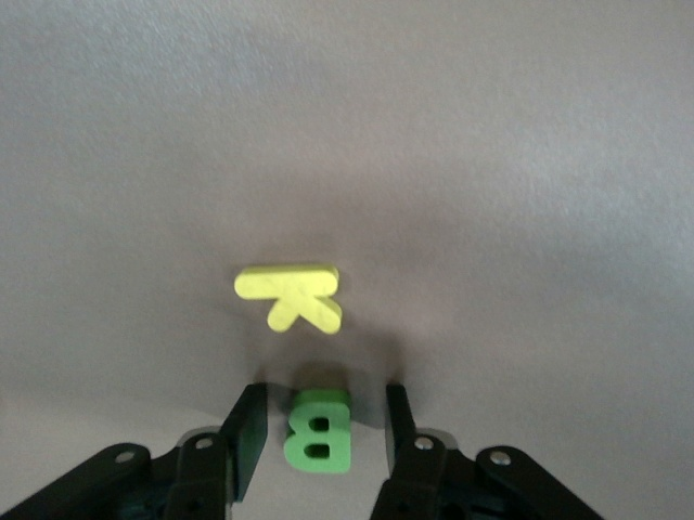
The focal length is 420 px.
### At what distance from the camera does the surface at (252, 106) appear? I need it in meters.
0.127 m.

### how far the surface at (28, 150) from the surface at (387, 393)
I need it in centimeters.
The distance is about 14.4 cm.

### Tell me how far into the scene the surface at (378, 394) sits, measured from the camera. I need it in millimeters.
Roughly 155 mm from the viewpoint.

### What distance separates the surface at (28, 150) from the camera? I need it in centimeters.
Somewhere near 13.3 cm.

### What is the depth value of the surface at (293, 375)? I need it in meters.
Approximately 0.154 m.

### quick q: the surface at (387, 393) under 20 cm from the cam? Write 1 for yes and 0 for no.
1

